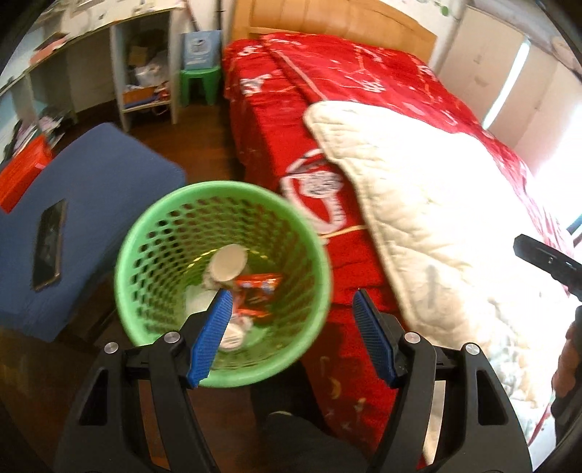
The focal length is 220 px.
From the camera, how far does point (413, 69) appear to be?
1.12 m

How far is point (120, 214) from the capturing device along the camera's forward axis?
0.874ft

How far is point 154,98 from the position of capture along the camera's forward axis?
3.136 feet

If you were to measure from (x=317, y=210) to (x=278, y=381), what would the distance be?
1.469 ft

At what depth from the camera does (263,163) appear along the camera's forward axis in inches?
18.07

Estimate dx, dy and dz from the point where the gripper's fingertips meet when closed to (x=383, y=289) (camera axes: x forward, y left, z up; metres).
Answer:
(0.110, -0.106, -0.029)

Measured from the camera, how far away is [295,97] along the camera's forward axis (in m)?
0.51

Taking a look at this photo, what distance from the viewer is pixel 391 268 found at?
0.23 metres

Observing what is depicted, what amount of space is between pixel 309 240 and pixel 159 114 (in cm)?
131.8

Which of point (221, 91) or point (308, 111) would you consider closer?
point (308, 111)

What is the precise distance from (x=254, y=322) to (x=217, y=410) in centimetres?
34.5

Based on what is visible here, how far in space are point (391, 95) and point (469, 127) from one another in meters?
0.77

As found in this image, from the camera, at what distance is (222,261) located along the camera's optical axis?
0.39 m

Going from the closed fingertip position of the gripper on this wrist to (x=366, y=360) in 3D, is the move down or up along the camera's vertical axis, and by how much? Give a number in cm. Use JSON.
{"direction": "down", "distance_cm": 10.4}

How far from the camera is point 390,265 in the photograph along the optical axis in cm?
23.5

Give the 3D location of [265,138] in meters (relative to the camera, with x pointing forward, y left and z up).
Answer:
(0.438, 0.057, 0.203)

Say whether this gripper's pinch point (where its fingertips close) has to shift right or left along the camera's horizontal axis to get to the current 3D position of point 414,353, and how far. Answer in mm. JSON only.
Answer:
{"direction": "right", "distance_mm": 43}

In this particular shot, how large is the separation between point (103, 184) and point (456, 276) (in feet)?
1.77

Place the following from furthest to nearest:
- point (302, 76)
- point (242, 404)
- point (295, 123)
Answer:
point (302, 76) → point (242, 404) → point (295, 123)

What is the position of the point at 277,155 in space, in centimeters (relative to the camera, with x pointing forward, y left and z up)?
(40.1, 2.8, 14.8)

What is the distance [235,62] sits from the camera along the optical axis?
793 mm

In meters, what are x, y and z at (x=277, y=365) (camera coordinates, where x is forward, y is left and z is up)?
(0.203, 0.016, -0.135)

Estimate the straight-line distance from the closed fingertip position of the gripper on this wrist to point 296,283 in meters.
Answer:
0.21

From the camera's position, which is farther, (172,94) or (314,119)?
(172,94)

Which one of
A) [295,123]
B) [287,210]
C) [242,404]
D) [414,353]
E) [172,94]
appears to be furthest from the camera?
[172,94]

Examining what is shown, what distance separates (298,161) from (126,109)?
1.30 metres

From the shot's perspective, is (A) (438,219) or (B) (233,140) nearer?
(A) (438,219)
